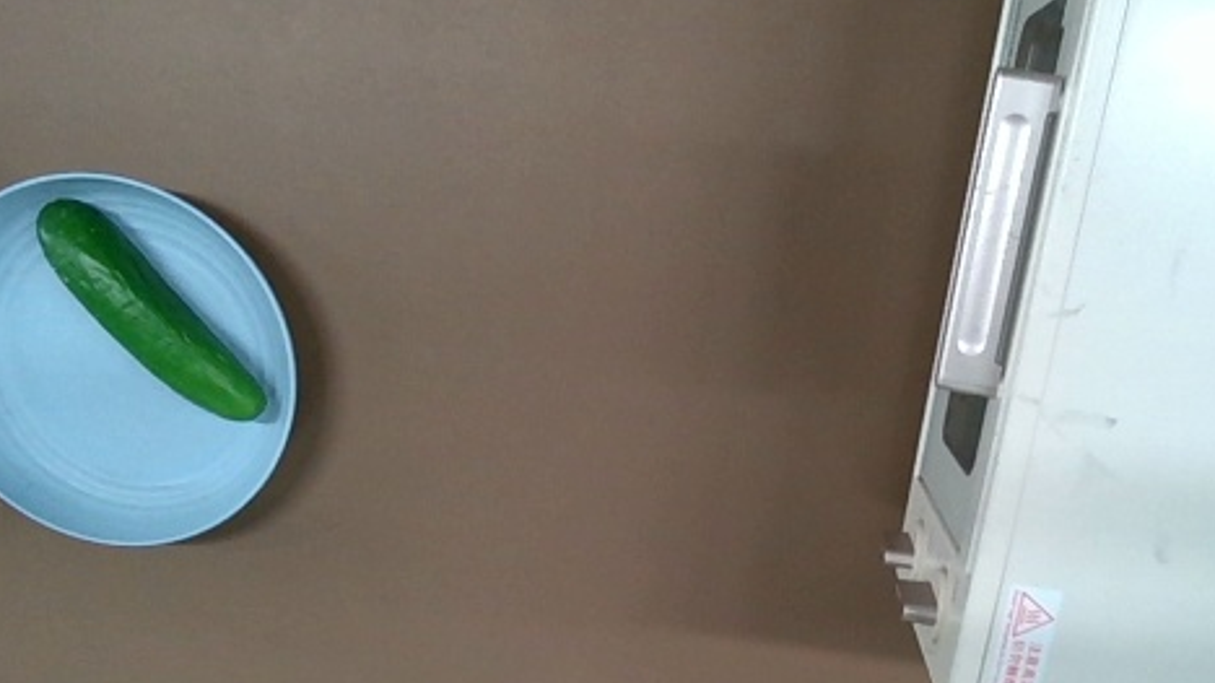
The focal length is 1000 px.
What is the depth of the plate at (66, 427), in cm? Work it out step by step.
True size ~ 22.6 cm
Opposite edges: (106, 175), (106, 541)
Size in the image = 541 - 175 = 366 px
Distance from the camera = focal length * true size / size in the image = 1000 * 22.6 / 366 = 61.7 cm
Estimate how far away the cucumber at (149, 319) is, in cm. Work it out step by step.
True size ~ 16.1 cm
Opposite edges: (45, 205), (242, 420)
Size in the image = sqrt((242 - 45)**2 + (420 - 205)**2) = 292 px
Distance from the camera = focal length * true size / size in the image = 1000 * 16.1 / 292 = 55.1 cm
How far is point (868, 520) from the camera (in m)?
0.642
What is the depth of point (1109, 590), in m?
0.430
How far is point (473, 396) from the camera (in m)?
0.624
